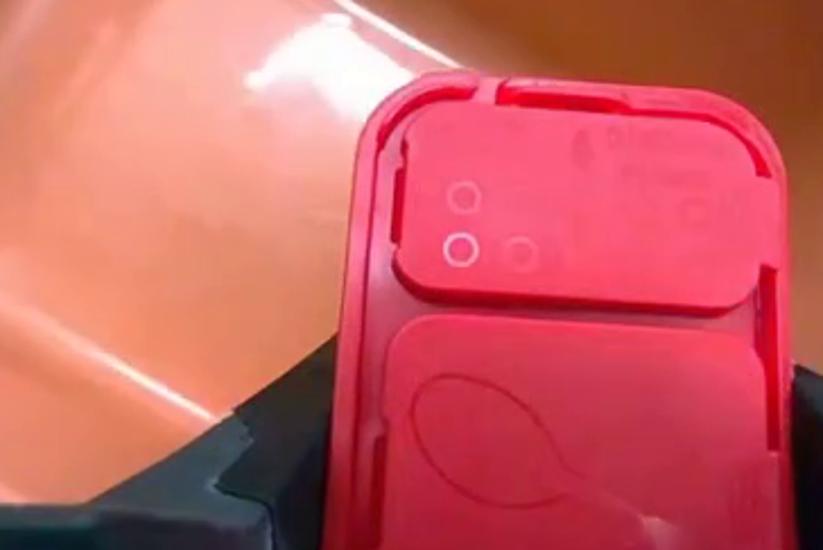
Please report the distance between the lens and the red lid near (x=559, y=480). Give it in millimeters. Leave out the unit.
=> 71
